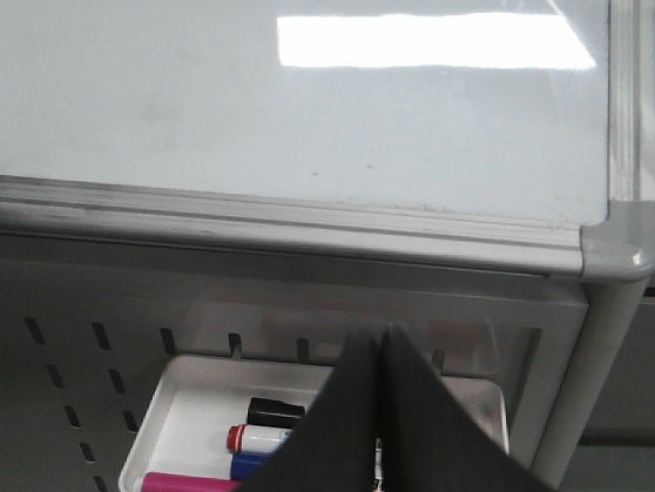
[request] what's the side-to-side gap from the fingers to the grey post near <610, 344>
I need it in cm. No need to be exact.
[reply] right: 12 centimeters
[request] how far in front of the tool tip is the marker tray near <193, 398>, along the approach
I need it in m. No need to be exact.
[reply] 0.19 meters
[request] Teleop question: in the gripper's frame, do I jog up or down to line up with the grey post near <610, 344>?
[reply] down
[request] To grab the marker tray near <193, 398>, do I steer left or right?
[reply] left
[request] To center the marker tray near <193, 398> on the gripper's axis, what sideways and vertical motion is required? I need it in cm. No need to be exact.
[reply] left: 11 centimeters; down: 15 centimeters
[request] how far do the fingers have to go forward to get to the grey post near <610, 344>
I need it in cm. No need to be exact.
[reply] 15 centimeters
